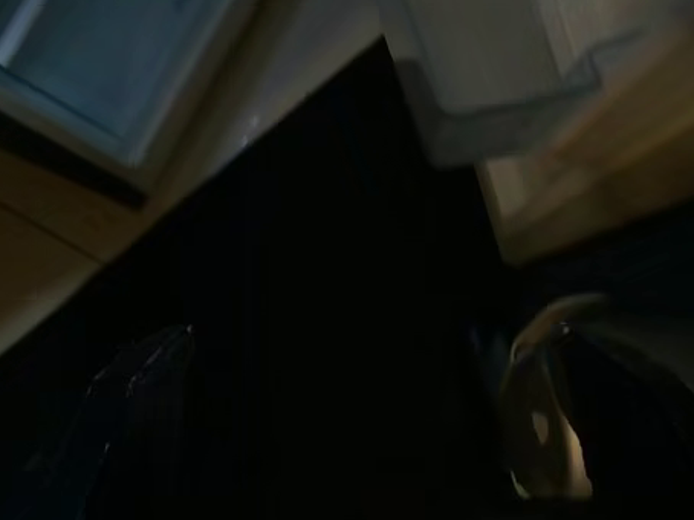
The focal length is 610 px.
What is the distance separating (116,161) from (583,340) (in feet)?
1.811

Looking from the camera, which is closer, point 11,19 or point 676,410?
point 676,410

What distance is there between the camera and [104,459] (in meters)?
0.068

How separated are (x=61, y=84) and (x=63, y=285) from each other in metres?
0.261

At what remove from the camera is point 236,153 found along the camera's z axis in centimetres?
68.7

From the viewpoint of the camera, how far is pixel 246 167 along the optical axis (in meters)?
0.685

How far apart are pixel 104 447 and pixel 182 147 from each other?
655 millimetres

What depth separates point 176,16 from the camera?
22.77 inches

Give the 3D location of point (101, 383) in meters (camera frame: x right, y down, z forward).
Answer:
(-0.034, 0.017, 0.083)

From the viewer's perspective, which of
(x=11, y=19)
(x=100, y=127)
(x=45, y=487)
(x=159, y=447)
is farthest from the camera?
(x=100, y=127)

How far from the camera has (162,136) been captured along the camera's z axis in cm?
64.4

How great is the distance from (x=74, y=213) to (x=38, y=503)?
0.673 m

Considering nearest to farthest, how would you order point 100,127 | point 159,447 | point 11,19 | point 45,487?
point 45,487 → point 159,447 → point 11,19 → point 100,127

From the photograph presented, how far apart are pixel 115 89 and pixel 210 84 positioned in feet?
0.457

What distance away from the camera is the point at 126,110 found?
1.930 feet

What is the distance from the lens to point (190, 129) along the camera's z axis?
690 mm

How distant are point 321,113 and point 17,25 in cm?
34.1

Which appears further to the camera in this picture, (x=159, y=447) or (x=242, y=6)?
(x=242, y=6)

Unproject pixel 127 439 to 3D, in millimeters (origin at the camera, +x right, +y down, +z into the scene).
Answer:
(-27, 22, 74)

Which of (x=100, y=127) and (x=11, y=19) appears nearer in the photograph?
(x=11, y=19)

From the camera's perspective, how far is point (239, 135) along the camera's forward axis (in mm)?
689

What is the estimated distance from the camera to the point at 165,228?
0.670 metres

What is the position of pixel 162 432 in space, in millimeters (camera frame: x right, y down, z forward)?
(-28, 26, 90)
